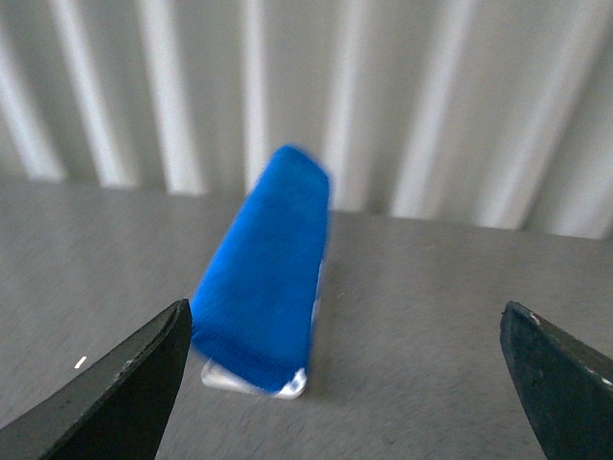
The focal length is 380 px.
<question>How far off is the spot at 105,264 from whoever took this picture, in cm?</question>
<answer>55.1 cm</answer>
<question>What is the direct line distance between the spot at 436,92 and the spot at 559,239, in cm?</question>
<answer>35.7 cm</answer>
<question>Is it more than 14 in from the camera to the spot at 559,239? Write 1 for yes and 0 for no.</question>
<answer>1</answer>
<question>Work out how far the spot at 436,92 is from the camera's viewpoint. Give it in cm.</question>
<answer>58.2 cm</answer>
